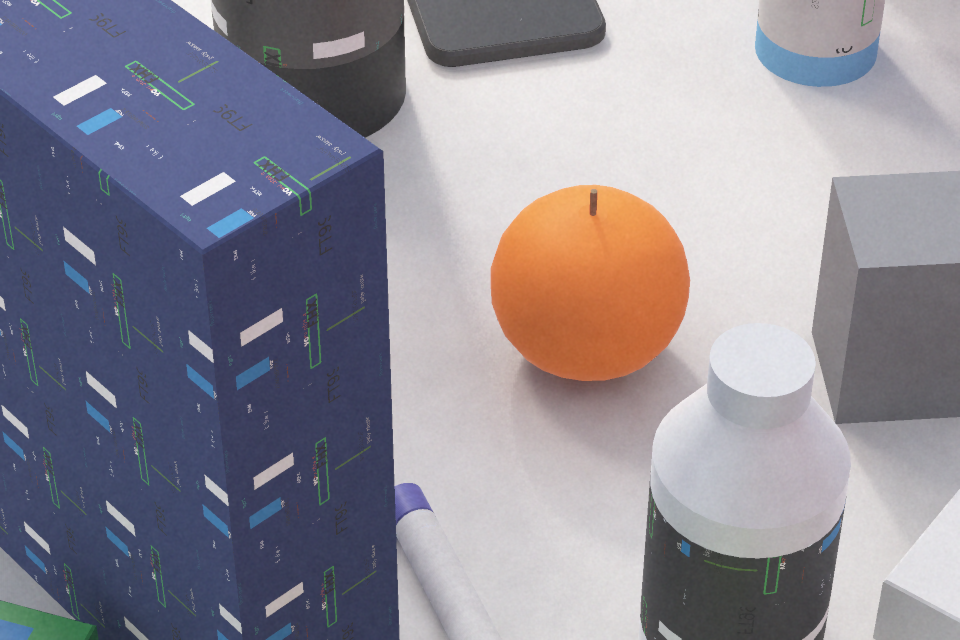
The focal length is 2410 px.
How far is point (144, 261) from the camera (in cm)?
60.5
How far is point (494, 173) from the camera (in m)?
0.944
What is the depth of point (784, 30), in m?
0.973
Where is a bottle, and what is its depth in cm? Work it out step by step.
Pixel: (745, 499)
Opposite edges: (650, 477), (846, 492)
Span in the image = sqrt((846 - 650)^2 + (492 - 477)^2) = 197 px
Actual span: about 5.7 cm
Distance from the camera = focal length * actual span / span in the image = 2410 * 5.7 / 197 = 69.7 cm
